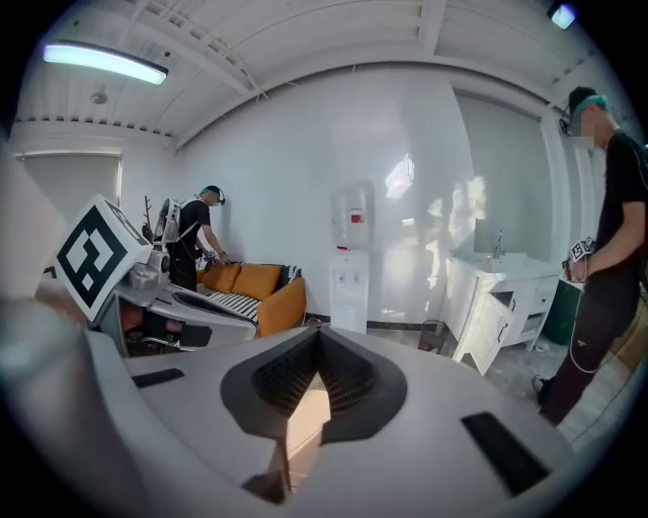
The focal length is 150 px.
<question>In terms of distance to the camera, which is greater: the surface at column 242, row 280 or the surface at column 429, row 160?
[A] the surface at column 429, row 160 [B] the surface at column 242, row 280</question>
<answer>B</answer>
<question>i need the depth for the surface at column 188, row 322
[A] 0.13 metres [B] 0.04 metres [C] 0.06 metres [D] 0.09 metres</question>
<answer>D</answer>
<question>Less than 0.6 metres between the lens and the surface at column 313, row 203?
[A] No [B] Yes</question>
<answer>A</answer>
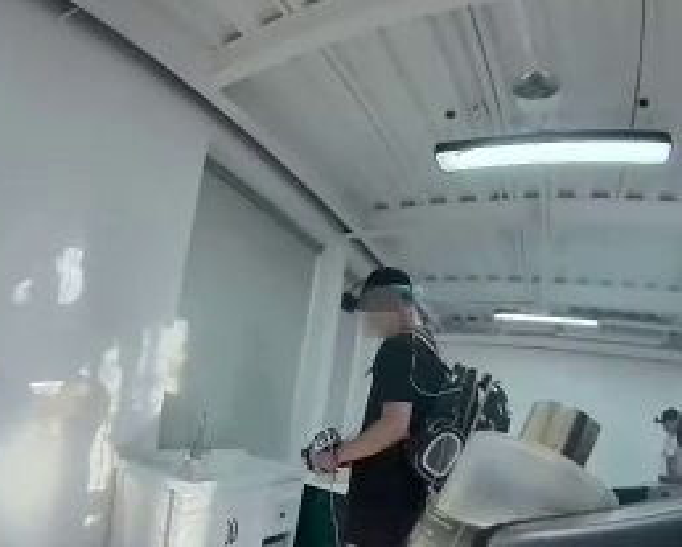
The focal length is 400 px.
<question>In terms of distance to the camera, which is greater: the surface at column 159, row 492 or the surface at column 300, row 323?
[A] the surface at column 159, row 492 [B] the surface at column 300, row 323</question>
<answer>B</answer>
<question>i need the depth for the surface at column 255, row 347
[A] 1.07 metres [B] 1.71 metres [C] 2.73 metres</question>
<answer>C</answer>
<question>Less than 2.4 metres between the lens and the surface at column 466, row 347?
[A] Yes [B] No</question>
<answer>B</answer>
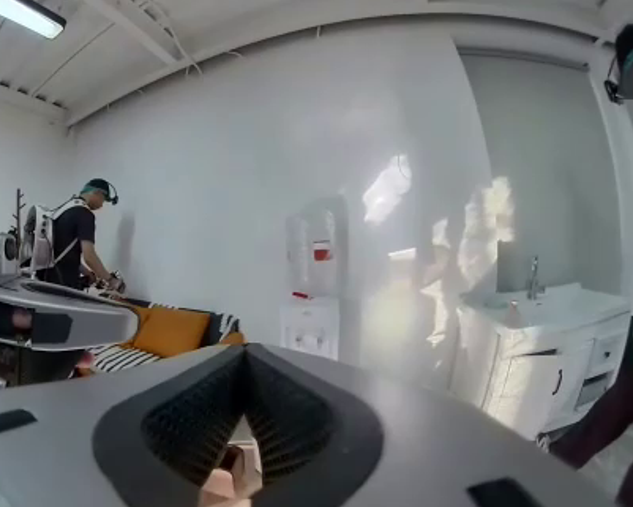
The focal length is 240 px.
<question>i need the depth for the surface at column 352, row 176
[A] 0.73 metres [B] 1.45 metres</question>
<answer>B</answer>
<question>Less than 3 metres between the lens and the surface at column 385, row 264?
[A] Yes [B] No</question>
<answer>A</answer>
